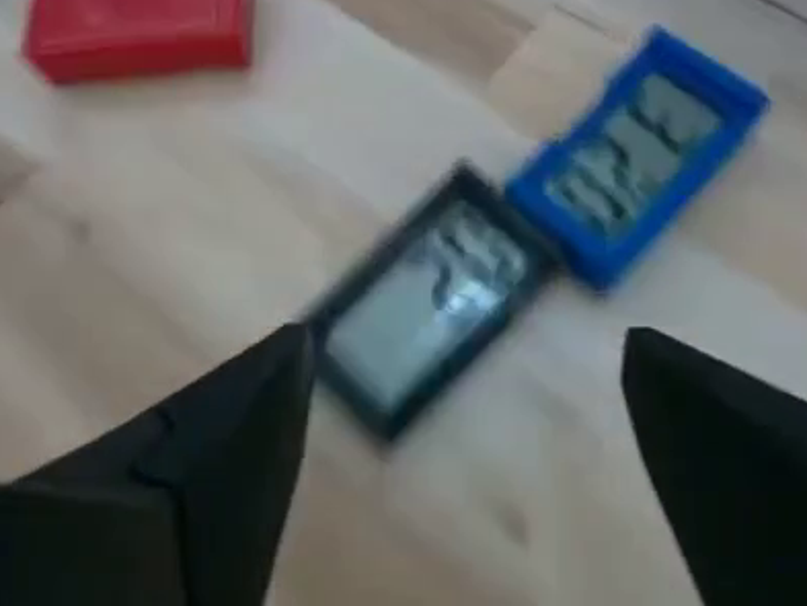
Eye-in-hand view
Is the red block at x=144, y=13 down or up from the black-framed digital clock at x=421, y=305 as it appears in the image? Up.
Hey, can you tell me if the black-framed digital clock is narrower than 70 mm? Yes.
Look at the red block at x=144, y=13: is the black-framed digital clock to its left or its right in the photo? Right.
